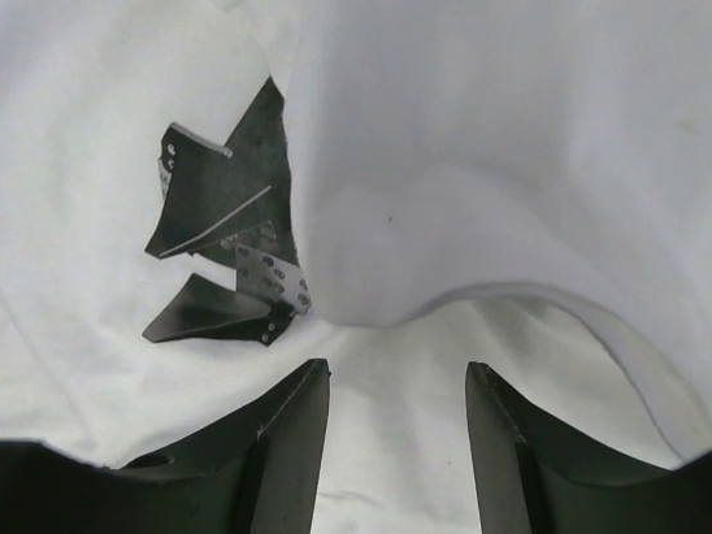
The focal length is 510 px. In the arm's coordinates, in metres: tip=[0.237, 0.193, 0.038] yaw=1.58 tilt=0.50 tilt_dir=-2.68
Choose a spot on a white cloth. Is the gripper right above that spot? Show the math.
White cloth: pixel (89, 77)
Going straight down, the gripper lands at: (414, 333)
Gap right in the picture ≈ -0.102 m
Gap up in the picture ≈ 0.079 m
Picture right, in the arm's axes = (cos(yaw), sin(yaw)) = (cos(1.58), sin(1.58)) = (-0.009, 1.000)
Picture up, in the arm's axes = (-sin(yaw), cos(yaw)) = (-1.000, -0.009)
Move = gap right · picture right + gap up · picture up = -0.102 · (-0.009, 1.000) + 0.079 · (-1.000, -0.009) = (-0.078, -0.103) m
Target = tip + move = (0.237, 0.193) + (-0.078, -0.103) = (0.159, 0.090) m
Length of the move = √((-0.078)² + (-0.103)²) = 0.129 m
Lined up (within 0.02 m)? 0.129 ≥ 0.02, so no
